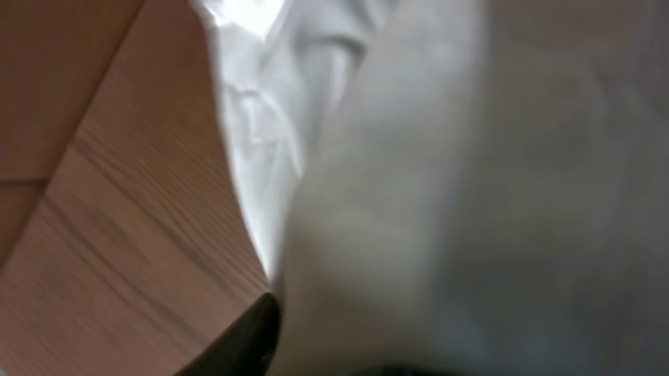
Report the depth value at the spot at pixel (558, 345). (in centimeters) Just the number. 21.0
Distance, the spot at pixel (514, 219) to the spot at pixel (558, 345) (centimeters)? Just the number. 8.2
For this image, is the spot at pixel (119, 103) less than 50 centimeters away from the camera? yes
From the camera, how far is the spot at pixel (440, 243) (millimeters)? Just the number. 226
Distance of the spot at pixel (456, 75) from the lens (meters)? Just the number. 0.226
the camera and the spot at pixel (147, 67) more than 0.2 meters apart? yes
